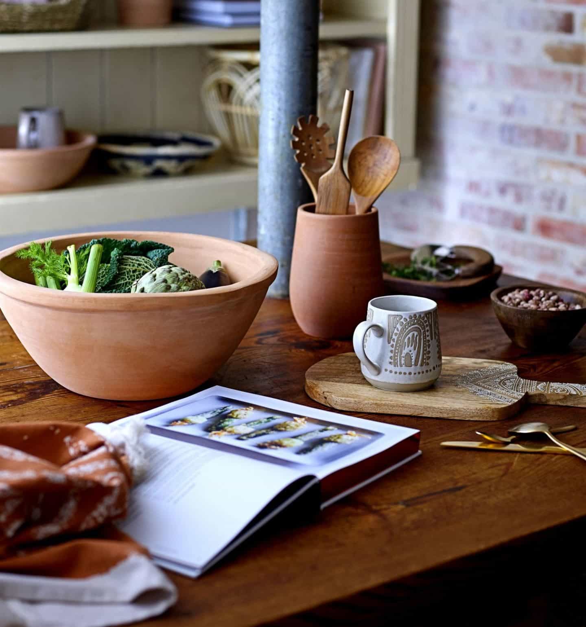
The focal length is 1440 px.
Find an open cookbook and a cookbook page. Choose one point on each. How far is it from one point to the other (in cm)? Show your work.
Open cookbook: pixel (247, 471), depth ≈ 149.1 cm
Cookbook page: pixel (274, 431), depth ≈ 159.7 cm
Offset across the image ≈ 4.3 cm
Depth offset = 159.7 - 149.1 = 10.6 cm
Total distance = √(offset across the image² + depth offset²) = √(4.3² + 10.6²) = 11.4 cm
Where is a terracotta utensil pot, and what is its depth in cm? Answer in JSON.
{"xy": [334, 271], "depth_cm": 192.2}
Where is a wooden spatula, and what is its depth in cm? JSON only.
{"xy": [335, 174], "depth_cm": 191.6}
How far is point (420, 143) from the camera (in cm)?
357.7
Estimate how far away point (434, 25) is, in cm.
345.1
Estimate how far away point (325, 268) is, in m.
1.923
